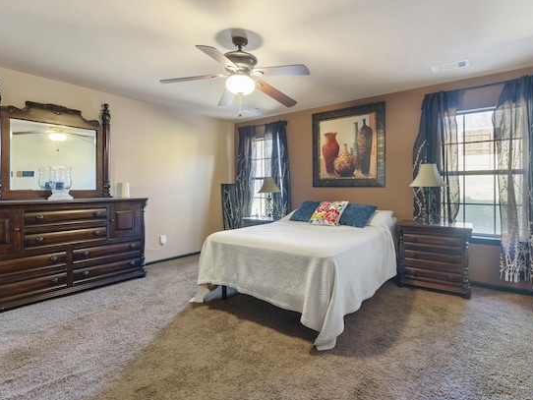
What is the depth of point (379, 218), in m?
3.41
